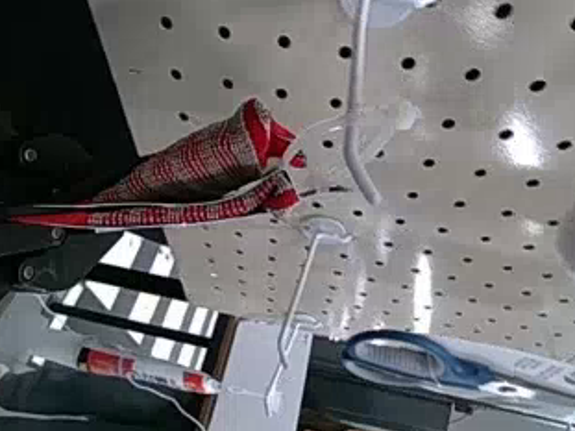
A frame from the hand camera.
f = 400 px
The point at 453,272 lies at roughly 309 mm from the camera.
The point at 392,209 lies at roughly 264 mm from the camera.
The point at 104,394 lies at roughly 1573 mm from the camera.
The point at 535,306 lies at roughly 323 mm from the camera.
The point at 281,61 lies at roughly 194 mm from the camera.
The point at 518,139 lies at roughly 201 mm from the camera.
